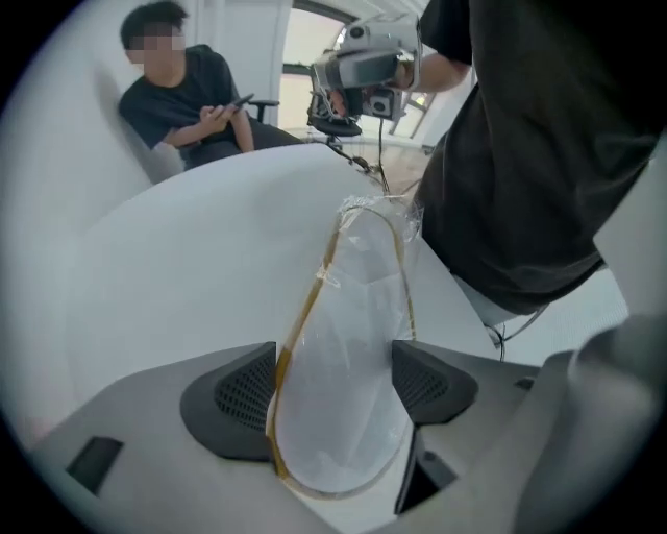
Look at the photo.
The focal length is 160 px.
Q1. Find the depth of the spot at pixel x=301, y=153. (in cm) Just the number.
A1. 28.2

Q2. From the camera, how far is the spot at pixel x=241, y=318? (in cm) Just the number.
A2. 13.4

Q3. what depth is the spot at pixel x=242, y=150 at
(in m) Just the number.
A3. 0.601

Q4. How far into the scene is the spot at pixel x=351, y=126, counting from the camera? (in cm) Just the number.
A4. 135.1

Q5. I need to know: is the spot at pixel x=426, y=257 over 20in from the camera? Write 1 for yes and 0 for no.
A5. 0

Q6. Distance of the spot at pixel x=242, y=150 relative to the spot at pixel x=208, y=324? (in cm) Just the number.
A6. 85.2

